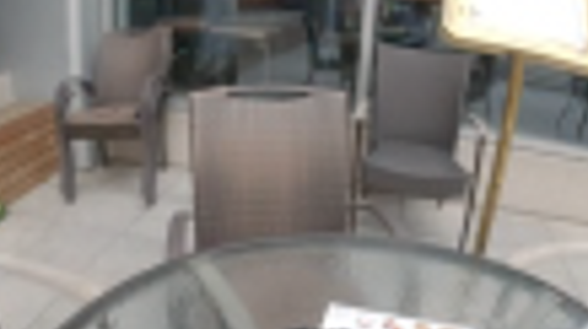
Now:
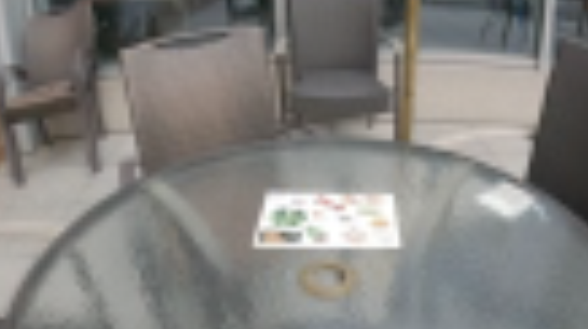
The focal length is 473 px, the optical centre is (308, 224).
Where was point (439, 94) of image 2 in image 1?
[514, 182]
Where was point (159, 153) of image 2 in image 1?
[214, 210]
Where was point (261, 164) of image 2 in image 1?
[325, 258]
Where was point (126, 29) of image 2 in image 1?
[204, 62]
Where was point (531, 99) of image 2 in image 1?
out of view
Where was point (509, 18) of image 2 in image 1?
out of view
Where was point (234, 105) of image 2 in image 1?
[304, 171]
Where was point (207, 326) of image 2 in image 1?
out of view
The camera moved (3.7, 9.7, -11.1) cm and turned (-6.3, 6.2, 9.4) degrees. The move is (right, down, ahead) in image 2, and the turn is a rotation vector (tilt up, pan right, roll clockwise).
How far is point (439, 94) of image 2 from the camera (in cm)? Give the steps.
Same point in image 1: (514, 182)
Lens distortion: too large to triangulate
Estimated depth ~ 300.5 cm
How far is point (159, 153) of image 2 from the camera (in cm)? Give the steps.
Same point in image 1: (214, 210)
Lens distortion: too large to triangulate
Estimated depth ~ 149.9 cm
